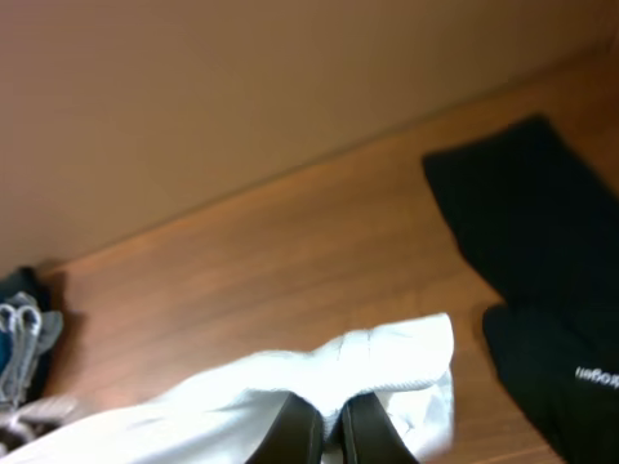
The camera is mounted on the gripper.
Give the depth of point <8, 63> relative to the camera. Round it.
52 cm

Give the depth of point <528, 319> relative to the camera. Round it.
49 cm

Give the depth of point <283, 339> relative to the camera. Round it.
61 cm

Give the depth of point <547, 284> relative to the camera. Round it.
51 cm

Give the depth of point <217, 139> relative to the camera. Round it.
67 cm

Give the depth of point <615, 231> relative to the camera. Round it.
50 cm

